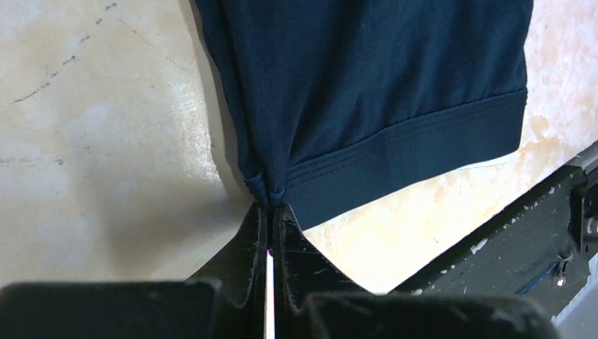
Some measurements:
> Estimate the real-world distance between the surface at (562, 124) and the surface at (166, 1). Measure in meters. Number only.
0.297
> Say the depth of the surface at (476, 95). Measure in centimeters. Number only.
20.5
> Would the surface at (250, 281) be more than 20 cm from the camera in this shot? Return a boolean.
False
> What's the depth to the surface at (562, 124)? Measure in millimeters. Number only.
302
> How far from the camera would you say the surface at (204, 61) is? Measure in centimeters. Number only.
13.0
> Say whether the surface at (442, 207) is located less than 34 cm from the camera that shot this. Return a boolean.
True
